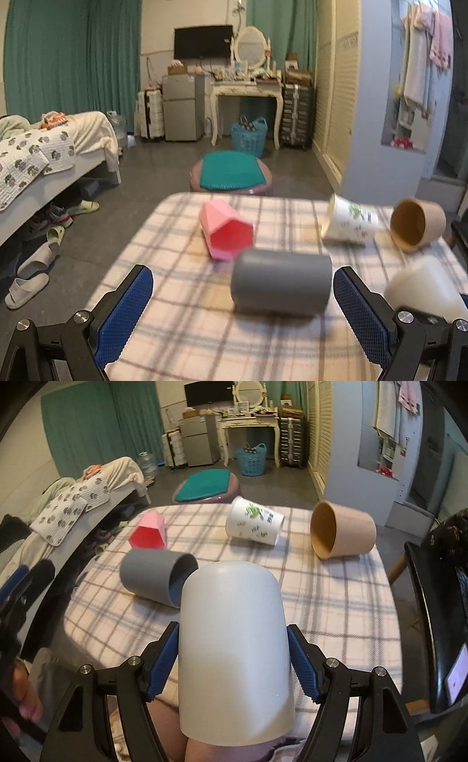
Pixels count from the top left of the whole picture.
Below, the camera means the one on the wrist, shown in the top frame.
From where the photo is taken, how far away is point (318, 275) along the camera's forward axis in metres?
0.21

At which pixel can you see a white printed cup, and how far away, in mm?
(349, 223), 316 mm

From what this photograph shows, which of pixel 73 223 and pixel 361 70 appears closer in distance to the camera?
pixel 361 70

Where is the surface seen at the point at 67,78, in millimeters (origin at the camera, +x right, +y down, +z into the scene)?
(-2300, -1581, 2369)

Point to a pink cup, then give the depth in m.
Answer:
(224, 227), 0.297 m

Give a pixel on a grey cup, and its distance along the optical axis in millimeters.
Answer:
(281, 280), 212 millimeters

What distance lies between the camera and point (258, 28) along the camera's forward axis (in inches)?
88.92

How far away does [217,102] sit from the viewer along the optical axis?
8.526ft

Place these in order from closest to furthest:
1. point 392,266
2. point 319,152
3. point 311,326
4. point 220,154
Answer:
point 311,326
point 392,266
point 220,154
point 319,152

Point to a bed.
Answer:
(23, 171)

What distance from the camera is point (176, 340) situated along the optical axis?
0.676ft

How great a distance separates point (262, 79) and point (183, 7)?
1487 mm

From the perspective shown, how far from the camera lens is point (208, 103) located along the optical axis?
2.71m

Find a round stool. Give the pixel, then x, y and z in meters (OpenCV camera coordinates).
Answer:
(232,174), at (-0.006, -0.048, 0.693)

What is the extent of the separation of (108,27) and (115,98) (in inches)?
45.92

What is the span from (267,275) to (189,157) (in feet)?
6.85

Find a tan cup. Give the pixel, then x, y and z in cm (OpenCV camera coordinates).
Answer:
(417,221), at (34.8, 5.4, 34.3)

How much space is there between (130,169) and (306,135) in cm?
178.4

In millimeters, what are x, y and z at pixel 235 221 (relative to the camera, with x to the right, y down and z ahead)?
(1, 40, 299)

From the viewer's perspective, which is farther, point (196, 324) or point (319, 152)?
point (319, 152)

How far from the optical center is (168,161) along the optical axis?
2.14 metres

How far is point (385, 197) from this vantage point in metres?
1.37

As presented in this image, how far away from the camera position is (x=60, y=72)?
2202 millimetres
